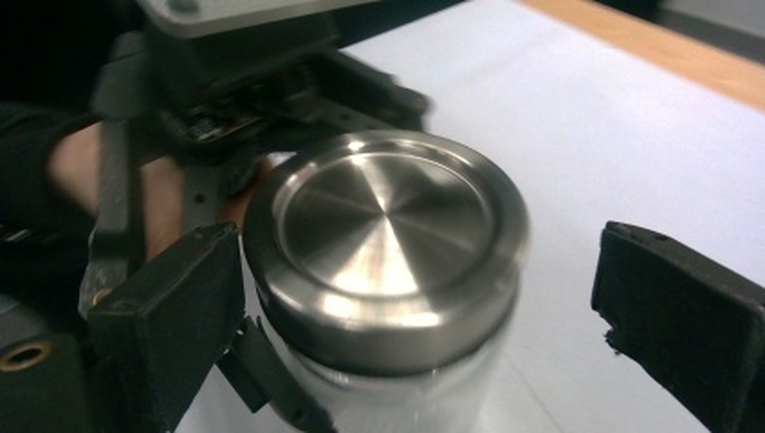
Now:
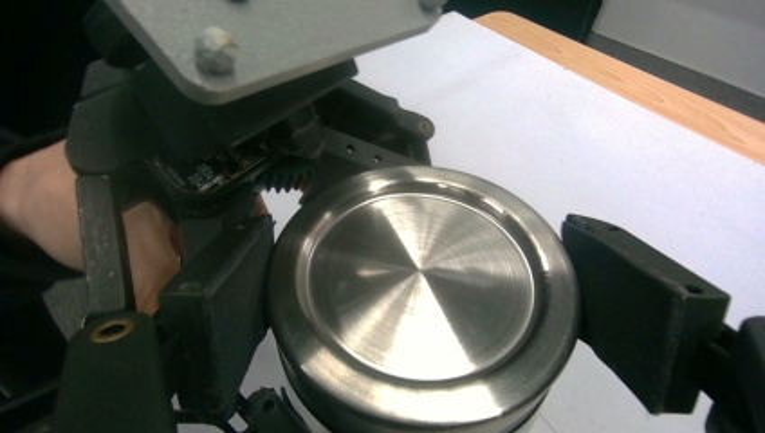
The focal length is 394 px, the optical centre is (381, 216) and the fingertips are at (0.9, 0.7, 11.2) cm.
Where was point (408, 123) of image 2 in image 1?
[402, 99]
